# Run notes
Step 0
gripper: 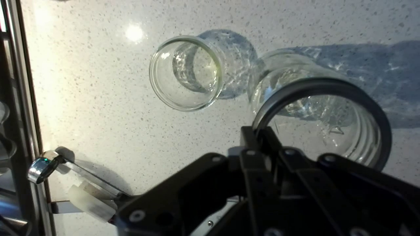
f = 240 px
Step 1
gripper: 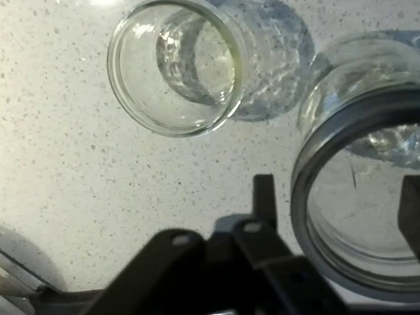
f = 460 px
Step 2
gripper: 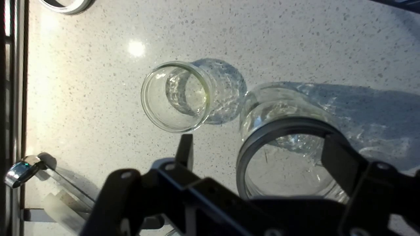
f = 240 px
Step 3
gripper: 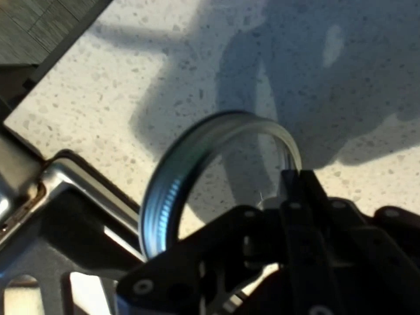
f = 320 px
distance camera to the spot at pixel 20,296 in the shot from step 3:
17.5 cm.
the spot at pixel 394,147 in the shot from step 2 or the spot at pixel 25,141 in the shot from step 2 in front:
The spot at pixel 394,147 in the shot from step 2.
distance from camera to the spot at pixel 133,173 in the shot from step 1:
38.1 cm.
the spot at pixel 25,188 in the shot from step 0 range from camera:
40.1 cm.
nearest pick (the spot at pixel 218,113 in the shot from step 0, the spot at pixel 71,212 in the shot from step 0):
The spot at pixel 218,113 in the shot from step 0.
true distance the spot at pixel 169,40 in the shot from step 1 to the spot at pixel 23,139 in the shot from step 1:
15.4 cm.
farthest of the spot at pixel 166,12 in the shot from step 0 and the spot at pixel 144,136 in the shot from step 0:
The spot at pixel 144,136 in the shot from step 0.
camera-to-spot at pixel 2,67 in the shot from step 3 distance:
22.3 cm.
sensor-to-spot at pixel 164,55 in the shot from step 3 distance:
16.3 cm.
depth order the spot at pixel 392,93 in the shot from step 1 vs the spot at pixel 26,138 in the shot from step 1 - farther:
The spot at pixel 26,138 in the shot from step 1.
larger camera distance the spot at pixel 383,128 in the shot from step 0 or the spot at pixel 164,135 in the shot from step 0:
The spot at pixel 164,135 in the shot from step 0.
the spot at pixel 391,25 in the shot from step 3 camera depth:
15.5 cm.
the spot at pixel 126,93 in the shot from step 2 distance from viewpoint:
35.3 cm.
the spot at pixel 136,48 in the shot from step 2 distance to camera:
33.2 cm.
